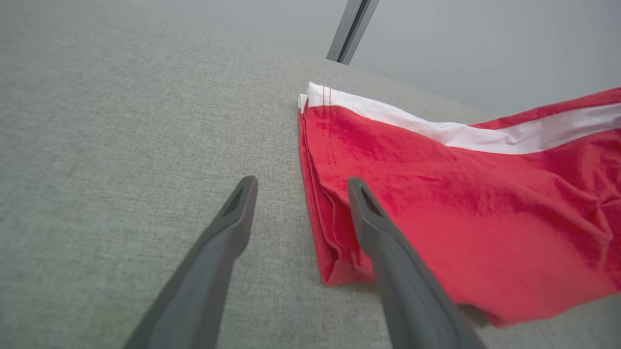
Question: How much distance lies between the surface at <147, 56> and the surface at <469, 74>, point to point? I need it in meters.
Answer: 0.747 meters

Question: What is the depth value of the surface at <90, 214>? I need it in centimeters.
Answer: 10.8 centimeters

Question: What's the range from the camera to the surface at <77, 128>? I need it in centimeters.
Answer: 13.4 centimeters

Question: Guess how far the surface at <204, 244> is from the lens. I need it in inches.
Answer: 2.8 inches

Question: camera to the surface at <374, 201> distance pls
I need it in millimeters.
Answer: 87 millimeters

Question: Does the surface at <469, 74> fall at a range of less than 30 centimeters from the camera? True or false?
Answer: false

